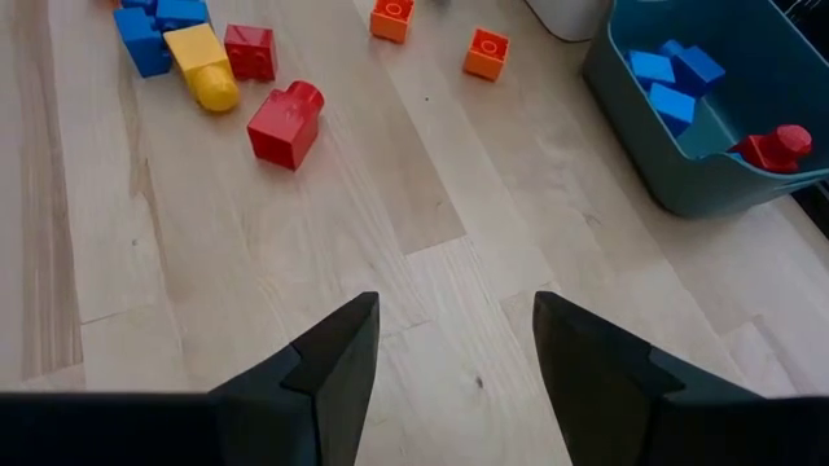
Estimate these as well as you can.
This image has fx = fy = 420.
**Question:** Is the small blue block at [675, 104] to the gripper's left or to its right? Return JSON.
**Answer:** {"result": "right"}

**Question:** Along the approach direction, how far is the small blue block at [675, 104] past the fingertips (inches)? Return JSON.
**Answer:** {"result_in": 10.1}

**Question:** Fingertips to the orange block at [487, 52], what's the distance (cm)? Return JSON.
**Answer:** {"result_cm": 29.7}

